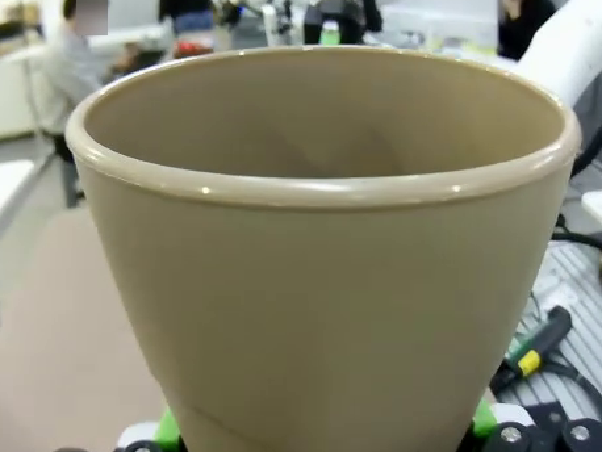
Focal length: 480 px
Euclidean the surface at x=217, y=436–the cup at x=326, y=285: 43 millimeters.
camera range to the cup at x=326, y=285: 54 millimeters.
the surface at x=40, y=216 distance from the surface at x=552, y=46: 2688 millimeters.
